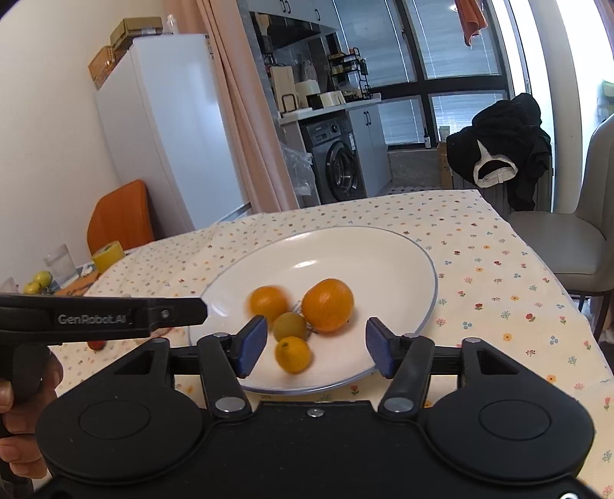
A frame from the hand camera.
**With image x growing to the right, if the target is the orange located at [329, 302] and the gripper is at the yellow tape roll, is the error (target x minus gripper x) negative or positive?**
positive

**Is the yellow tape roll most distant from the left or right edge of the photo?**
right

**A gripper starting at the camera moves straight at a fixed speed. Which of the yellow tape roll or the orange located at [329, 302] takes more time to reach?**
the yellow tape roll

